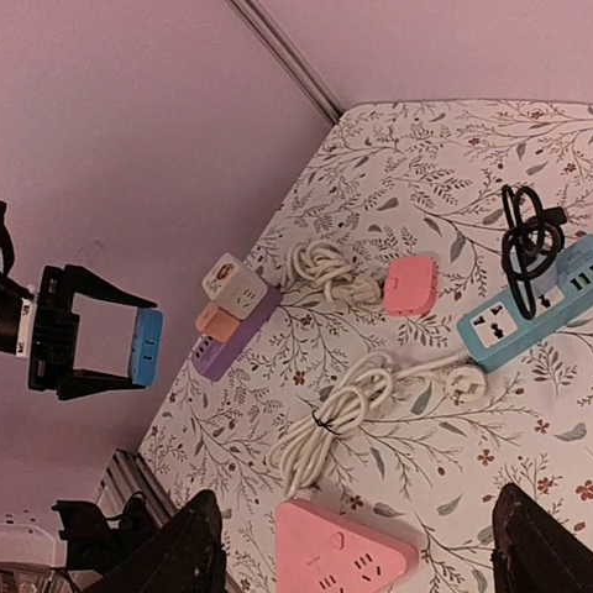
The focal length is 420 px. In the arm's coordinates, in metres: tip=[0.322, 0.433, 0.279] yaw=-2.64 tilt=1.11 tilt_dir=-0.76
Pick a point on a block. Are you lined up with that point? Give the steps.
Block: pixel (146, 350)
Going straight down, the gripper lands at: (531, 516)
Error right in the picture: about -0.233 m
Error up in the picture: about 0.130 m
Picture right, in the arm's axes = (cos(yaw), sin(yaw)) = (cos(-2.64), sin(-2.64)) = (-0.877, -0.481)
Picture up, in the arm's axes = (-sin(yaw), cos(yaw)) = (0.481, -0.877)
Move = error right * picture right + error up * picture up = -0.233 * (-0.877, -0.481) + 0.130 * (0.481, -0.877) = (0.267, -0.002) m
New position = tip + move = (0.322, 0.433) + (0.267, -0.002) = (0.589, 0.431) m
Distance to move = sqrt(0.267^2 + (-0.002)^2) = 0.267 m
Lined up (within 0.02 m)? 0.267 >= 0.02, so no
